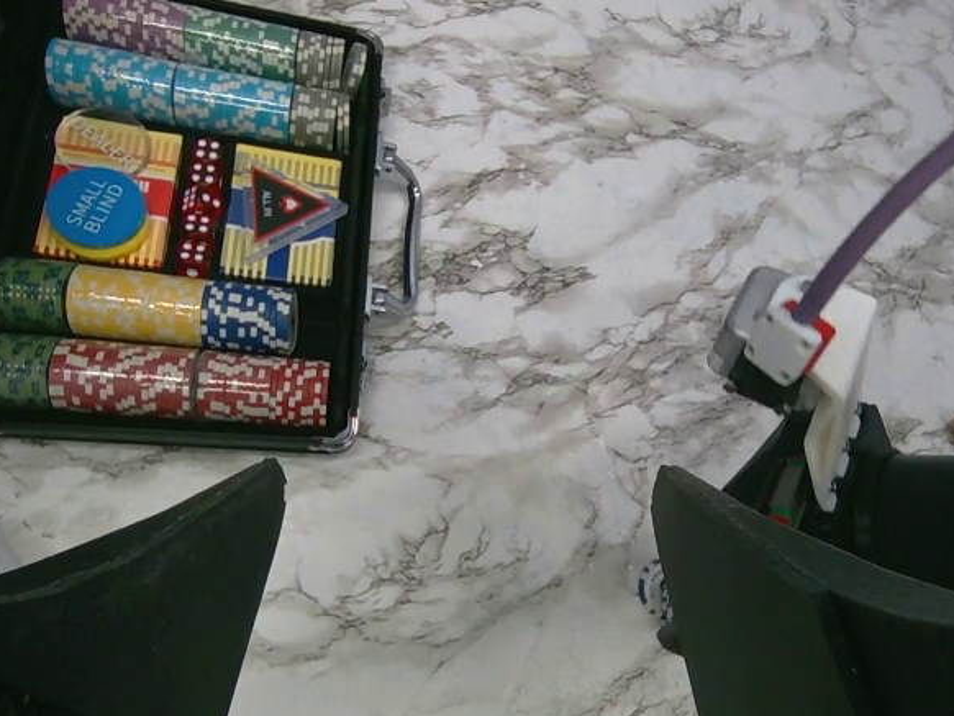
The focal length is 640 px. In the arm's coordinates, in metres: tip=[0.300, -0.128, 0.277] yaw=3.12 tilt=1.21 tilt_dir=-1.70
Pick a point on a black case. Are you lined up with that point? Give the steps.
Black case: at (10, 154)
Going straight down, the gripper lands at: (364, 562)
Offset right in the picture ≈ -0.215 m
Offset up in the picture ≈ 0.215 m
Picture right, in the arm's axes = (cos(yaw), sin(yaw)) = (cos(3.12), sin(3.12)) = (-1.000, 0.022)
Picture up, in the arm's axes = (-sin(yaw), cos(yaw)) = (-0.022, -1.000)
Move = offset right * picture right + offset up * picture up = -0.215 * (-1.000, 0.022) + 0.215 * (-0.022, -1.000) = (0.210, -0.220) m
New position = tip + move = (0.300, -0.128) + (0.210, -0.220) = (0.510, -0.348) m
Length of the move = sqrt(0.210^2 + (-0.220)^2) = 0.304 m
Lined up (within 0.02 m)? 0.304 >= 0.02, so no
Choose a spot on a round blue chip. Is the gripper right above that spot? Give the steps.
Round blue chip: at (94, 205)
Going straight down, the gripper lands at: (364, 562)
Offset right in the picture ≈ -0.168 m
Offset up in the picture ≈ 0.190 m
Picture right, in the arm's axes = (cos(yaw), sin(yaw)) = (cos(3.12), sin(3.12)) = (-1.000, 0.022)
Picture up, in the arm's axes = (-sin(yaw), cos(yaw)) = (-0.022, -1.000)
Move = offset right * picture right + offset up * picture up = -0.168 * (-1.000, 0.022) + 0.190 * (-0.022, -1.000) = (0.164, -0.194) m
New position = tip + move = (0.300, -0.128) + (0.164, -0.194) = (0.464, -0.322) m
Length of the move = sqrt(0.164^2 + (-0.194)^2) = 0.254 m
Lined up (within 0.02 m)? 0.254 >= 0.02, so no
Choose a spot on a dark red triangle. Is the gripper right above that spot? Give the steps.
Dark red triangle: at (284, 203)
Going straight down, the gripper lands at: (364, 562)
Offset right in the picture ≈ -0.066 m
Offset up in the picture ≈ 0.211 m
Picture right, in the arm's axes = (cos(yaw), sin(yaw)) = (cos(3.12), sin(3.12)) = (-1.000, 0.022)
Picture up, in the arm's axes = (-sin(yaw), cos(yaw)) = (-0.022, -1.000)
Move = offset right * picture right + offset up * picture up = -0.066 * (-1.000, 0.022) + 0.211 * (-0.022, -1.000) = (0.061, -0.212) m
New position = tip + move = (0.300, -0.128) + (0.061, -0.212) = (0.361, -0.340) m
Length of the move = sqrt(0.061^2 + (-0.212)^2) = 0.221 m
Lined up (within 0.02 m)? 0.221 >= 0.02, so no
